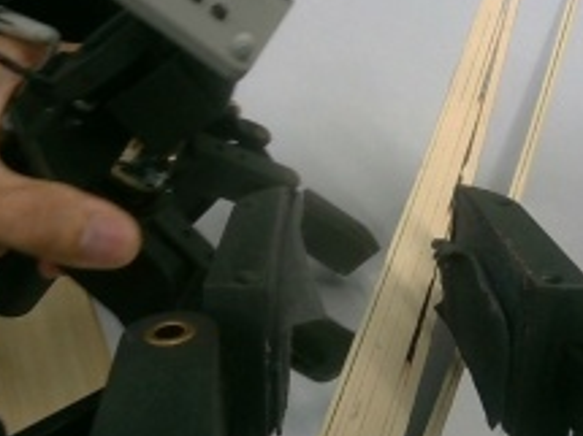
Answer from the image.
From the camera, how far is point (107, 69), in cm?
14.9 centimetres.

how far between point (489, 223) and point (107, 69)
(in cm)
10.5 centimetres.

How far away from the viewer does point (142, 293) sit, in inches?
6.6 inches.

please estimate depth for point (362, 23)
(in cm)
35.9 centimetres.

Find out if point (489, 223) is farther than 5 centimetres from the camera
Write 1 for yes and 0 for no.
1

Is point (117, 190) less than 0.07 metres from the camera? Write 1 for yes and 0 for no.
0

